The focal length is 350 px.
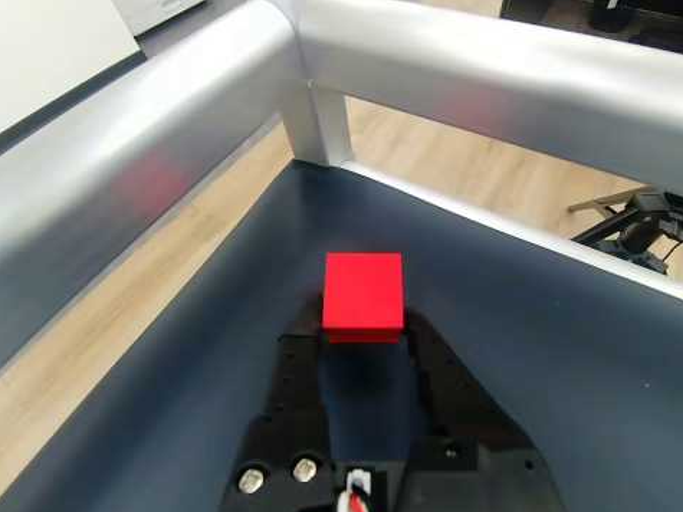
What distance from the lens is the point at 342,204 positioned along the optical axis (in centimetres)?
18.6

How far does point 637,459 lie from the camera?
0.112 m

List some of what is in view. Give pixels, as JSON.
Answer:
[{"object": "red cube", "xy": [363, 294]}]

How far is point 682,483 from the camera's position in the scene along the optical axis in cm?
10.7

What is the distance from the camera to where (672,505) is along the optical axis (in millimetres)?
105

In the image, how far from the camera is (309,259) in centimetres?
17.2

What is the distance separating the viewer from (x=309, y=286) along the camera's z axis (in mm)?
165

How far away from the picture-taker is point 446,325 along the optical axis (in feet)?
0.475
